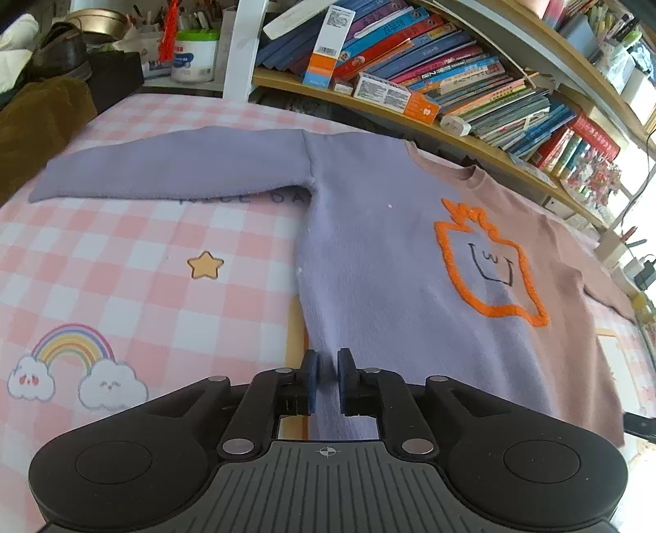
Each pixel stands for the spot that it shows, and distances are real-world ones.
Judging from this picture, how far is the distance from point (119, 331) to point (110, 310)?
1.7cm

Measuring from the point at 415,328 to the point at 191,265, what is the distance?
0.160 m

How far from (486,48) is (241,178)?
0.485m

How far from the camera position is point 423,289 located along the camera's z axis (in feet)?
0.756

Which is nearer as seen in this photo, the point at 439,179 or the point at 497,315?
the point at 497,315

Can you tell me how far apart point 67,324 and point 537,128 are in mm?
777

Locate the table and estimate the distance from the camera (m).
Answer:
(122,287), 0.168 m

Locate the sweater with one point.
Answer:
[390,262]

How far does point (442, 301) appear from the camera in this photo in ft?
0.747

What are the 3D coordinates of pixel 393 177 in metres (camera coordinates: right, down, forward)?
(0.074, -0.121, 0.333)

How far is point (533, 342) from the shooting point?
22.6 centimetres

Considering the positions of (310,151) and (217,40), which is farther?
(217,40)

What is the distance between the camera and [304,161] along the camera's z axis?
292mm

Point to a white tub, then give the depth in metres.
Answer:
(193, 57), 0.374 metres

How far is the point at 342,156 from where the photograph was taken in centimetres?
32.7

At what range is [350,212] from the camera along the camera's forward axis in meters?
0.265

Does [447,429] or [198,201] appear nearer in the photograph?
[447,429]

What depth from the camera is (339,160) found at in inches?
12.51

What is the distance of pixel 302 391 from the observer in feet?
0.313

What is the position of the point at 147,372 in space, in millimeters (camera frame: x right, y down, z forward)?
(-100, 49, 143)

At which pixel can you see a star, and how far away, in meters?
(204, 265), 0.199 meters

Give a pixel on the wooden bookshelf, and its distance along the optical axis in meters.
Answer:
(454, 141), 0.462 meters
